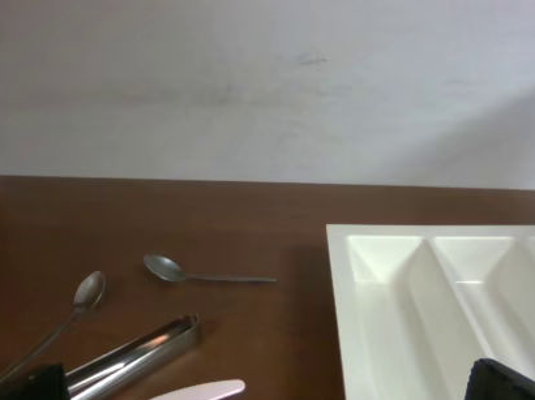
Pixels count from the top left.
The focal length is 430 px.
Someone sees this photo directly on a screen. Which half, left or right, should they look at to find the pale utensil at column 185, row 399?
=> Left
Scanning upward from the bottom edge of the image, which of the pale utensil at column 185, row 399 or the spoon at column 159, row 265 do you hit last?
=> The spoon
